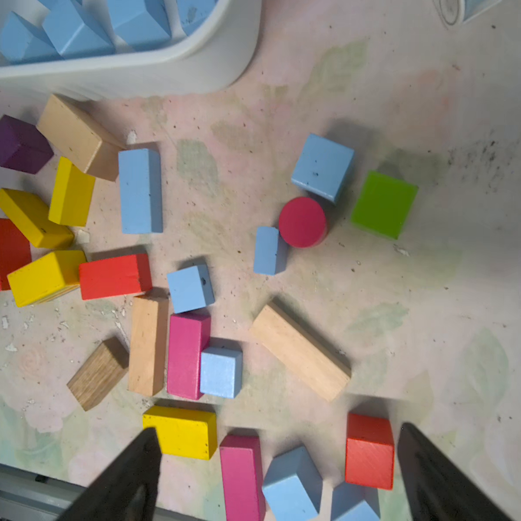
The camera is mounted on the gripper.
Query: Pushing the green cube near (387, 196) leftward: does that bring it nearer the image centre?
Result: yes
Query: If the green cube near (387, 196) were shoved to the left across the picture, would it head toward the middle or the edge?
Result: the middle
